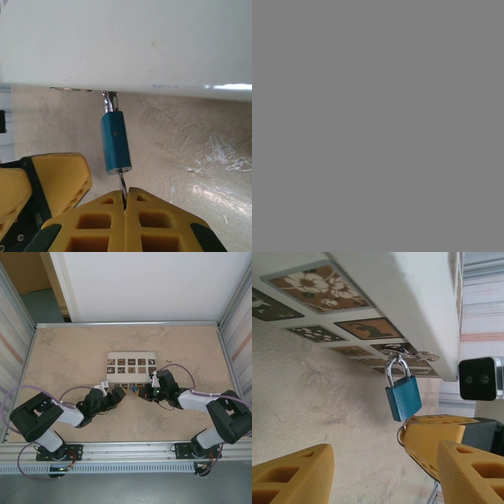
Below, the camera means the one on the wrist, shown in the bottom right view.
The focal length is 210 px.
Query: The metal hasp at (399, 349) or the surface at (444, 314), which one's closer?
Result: The surface at (444, 314), I think.
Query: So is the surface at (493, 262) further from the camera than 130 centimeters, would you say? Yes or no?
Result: No.
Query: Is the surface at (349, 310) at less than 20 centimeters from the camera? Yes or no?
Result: Yes.
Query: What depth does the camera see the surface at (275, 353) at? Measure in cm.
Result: The depth is 11.3 centimeters.
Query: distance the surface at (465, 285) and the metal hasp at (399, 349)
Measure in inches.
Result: The distance is about 28.7 inches.
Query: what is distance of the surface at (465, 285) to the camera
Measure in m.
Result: It's about 0.717 meters away.
